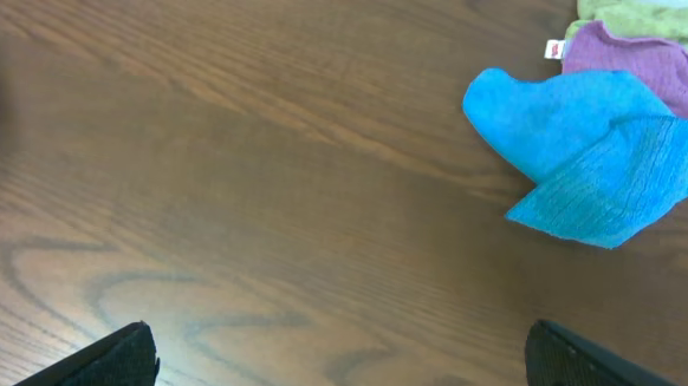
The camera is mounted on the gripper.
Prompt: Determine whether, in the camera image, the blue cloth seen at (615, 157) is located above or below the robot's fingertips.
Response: above

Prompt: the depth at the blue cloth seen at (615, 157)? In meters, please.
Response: ~0.376 m

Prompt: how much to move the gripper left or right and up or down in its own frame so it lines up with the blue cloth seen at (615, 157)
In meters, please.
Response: right: 0.275 m; down: 0.037 m

